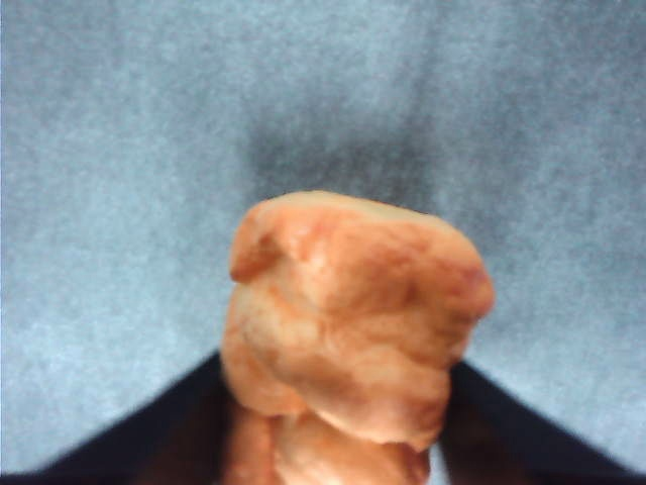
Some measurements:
What's the range from the camera to the bread located at column 348, row 323? -> 0.076 m
Estimate how far the table located at column 101, row 202 lies from the point at column 384, row 133 in the physical scene. -> 0.084 m
distance from camera to the point at column 441, row 183? -> 0.121 m
